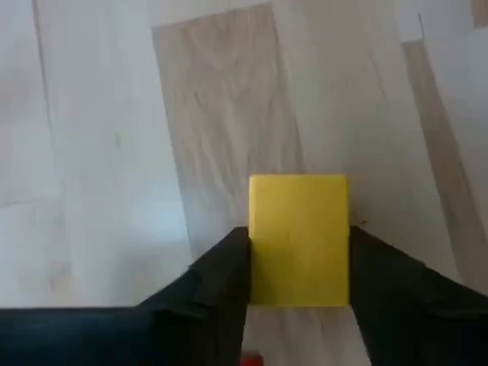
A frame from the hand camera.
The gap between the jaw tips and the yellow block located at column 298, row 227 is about 1.7 cm.
